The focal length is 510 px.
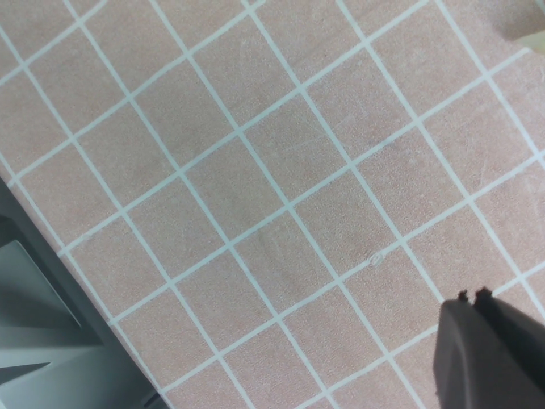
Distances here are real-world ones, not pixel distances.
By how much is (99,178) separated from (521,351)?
0.799 feet

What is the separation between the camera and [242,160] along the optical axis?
276 millimetres

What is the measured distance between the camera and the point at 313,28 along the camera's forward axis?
0.883 ft

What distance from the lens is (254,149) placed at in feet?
0.904

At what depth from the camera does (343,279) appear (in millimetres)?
275

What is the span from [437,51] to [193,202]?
149mm

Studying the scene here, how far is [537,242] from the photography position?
264 millimetres

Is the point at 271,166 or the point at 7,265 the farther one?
the point at 7,265

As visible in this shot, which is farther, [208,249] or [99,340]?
[99,340]

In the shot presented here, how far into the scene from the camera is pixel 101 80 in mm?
282

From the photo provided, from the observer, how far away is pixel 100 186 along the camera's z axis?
11.24 inches

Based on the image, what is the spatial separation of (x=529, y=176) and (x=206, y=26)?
18.4 centimetres

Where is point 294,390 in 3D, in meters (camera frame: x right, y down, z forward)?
(0.012, 0.102, 0.282)

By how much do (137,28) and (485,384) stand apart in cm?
25.5

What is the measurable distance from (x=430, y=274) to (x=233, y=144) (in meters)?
0.124

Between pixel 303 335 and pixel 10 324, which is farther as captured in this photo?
pixel 10 324

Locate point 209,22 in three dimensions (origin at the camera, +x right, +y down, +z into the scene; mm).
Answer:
(-33, -96, 274)

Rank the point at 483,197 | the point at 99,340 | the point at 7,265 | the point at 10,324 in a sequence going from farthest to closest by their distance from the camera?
the point at 99,340 → the point at 7,265 → the point at 10,324 → the point at 483,197

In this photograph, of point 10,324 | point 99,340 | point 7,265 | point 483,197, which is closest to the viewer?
point 483,197

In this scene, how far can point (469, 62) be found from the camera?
0.862ft

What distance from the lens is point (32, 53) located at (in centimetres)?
28.5

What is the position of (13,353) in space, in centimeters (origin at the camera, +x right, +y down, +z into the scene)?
(-17.4, 10.0, 34.4)

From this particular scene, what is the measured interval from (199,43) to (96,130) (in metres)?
0.074
